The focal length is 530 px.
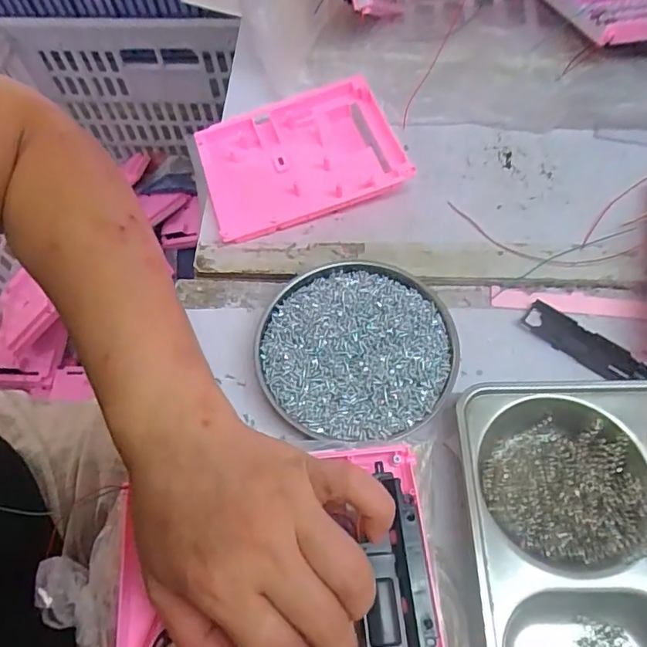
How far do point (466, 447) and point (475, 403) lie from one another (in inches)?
1.08

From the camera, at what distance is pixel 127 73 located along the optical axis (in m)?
1.071

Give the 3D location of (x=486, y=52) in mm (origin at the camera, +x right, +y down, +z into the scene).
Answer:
(146, -245, 478)

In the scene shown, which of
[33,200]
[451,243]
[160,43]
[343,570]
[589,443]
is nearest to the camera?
[343,570]

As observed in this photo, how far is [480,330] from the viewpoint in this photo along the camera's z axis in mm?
390

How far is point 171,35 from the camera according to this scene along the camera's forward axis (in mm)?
964

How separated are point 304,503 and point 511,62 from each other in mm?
440

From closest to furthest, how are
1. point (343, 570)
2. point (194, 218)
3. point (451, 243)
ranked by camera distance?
point (343, 570) < point (451, 243) < point (194, 218)

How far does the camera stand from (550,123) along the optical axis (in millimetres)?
467

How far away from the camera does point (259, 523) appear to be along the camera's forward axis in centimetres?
22.4

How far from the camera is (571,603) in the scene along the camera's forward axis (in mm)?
288

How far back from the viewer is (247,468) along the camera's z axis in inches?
9.52

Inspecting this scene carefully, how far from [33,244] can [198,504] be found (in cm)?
17.4

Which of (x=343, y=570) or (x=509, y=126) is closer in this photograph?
(x=343, y=570)

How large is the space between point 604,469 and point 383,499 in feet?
0.533

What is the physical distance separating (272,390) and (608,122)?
372 mm

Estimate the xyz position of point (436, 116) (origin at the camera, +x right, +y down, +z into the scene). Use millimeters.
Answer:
(102, -187, 478)

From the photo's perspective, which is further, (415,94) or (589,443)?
(415,94)

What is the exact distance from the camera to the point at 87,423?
0.447m

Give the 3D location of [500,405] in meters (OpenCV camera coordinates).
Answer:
(0.110, 0.051, 0.328)

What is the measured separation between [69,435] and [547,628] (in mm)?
369

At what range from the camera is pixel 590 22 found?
1.482ft

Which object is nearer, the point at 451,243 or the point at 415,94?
the point at 451,243
